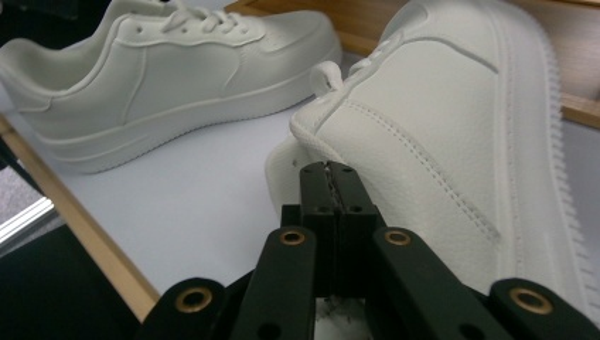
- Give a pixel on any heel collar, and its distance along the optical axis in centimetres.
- (319, 139), 11.9 cm
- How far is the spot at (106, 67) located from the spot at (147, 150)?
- approx. 8.2 cm
